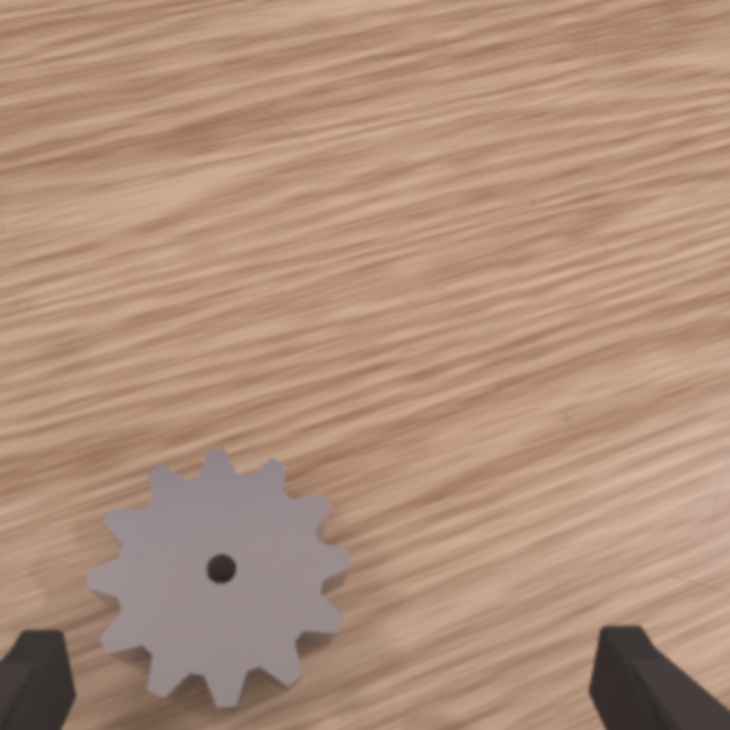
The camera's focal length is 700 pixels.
81 mm — is the gear @ 208,612 closer than that to the camera?
1. No 2. Yes
=> 1.
Work out how far the spot at 631,227 is from the gear @ 208,612.
1. 168 mm 2. 758 mm 3. 356 mm 4. 1611 mm
=> 1.
Say the depth of the spot at 631,200.
1. 227 mm 2. 110 mm 3. 53 mm 4. 26 mm
=> 1.
Find the depth of the spot at 695,384.
1. 196 mm 2. 133 mm
=> 1.
Depth estimate for the spot at 631,227, please.
1. 754 mm 2. 221 mm 3. 408 mm 4. 1392 mm
=> 2.
Which is nearest the camera out of the spot at 212,48 and the spot at 646,521?
1. the spot at 212,48 2. the spot at 646,521
=> 2.
Can you tell how far the spot at 625,536 is from the camera?
1. 289 mm 2. 171 mm
=> 2.
